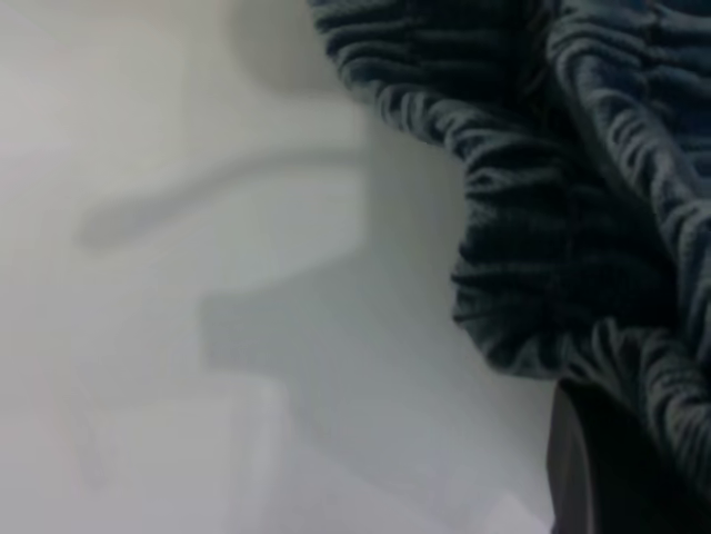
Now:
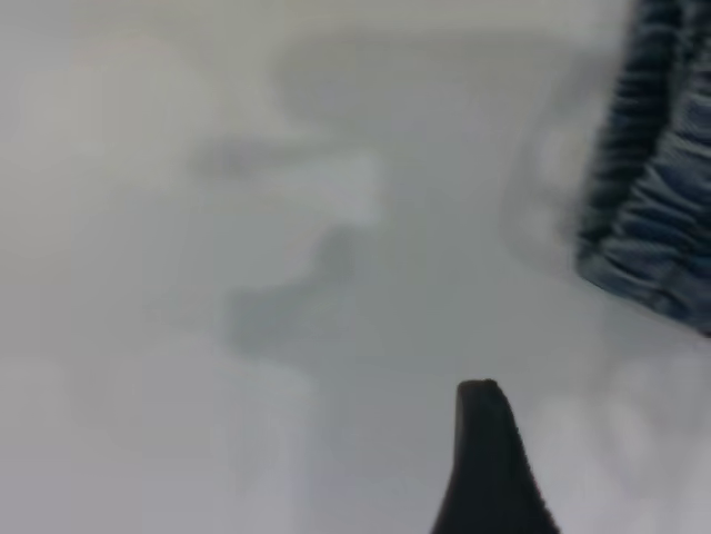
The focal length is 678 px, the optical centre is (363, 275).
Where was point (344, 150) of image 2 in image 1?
out of view
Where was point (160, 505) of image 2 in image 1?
out of view
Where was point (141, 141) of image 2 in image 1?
out of view
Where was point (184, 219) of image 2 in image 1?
out of view
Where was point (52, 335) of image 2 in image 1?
out of view
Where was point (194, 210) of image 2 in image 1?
out of view
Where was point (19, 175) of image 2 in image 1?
out of view
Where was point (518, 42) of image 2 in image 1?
out of view
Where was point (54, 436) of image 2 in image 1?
out of view
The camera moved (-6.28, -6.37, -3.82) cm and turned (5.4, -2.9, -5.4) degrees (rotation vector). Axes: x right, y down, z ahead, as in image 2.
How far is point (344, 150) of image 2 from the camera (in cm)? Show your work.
Match in image 1: out of view, so can't triangulate
Estimated depth ≈ 20.9 cm
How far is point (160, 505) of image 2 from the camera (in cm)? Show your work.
Match in image 1: out of view, so can't triangulate
Estimated depth ≈ 21.3 cm
